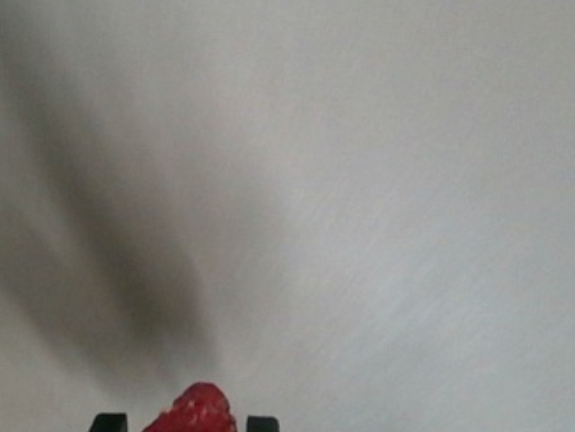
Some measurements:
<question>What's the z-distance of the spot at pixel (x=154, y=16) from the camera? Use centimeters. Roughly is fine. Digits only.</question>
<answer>17</answer>
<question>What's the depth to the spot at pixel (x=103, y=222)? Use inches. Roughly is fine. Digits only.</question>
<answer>7</answer>
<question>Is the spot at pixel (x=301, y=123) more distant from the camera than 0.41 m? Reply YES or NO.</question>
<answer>NO</answer>
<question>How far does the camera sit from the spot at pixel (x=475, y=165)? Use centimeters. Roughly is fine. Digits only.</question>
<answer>18</answer>
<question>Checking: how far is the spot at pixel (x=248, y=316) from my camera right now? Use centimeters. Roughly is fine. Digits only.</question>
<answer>19</answer>
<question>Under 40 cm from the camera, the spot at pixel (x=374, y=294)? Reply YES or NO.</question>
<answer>YES</answer>
